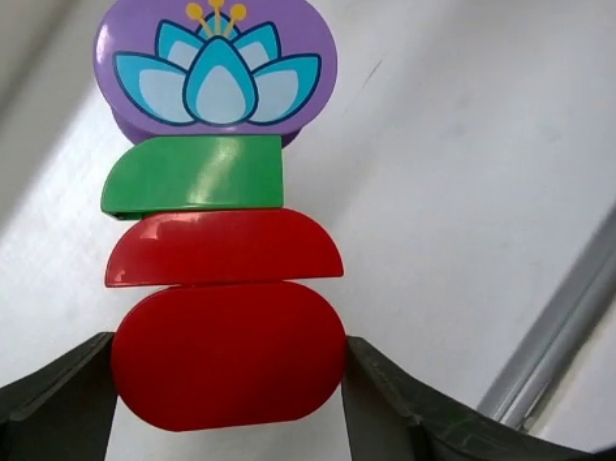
The physical length of the green brick comes to roughly 0.044 m.
To fit around the green brick, the fingers should spread 0.019 m.
In this image, the depth of the green brick is roughly 0.129 m.
